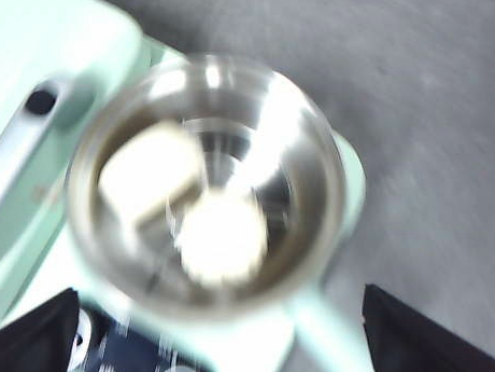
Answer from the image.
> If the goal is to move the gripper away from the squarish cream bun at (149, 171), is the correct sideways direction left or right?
right
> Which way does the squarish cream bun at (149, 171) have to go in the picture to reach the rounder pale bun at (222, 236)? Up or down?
down
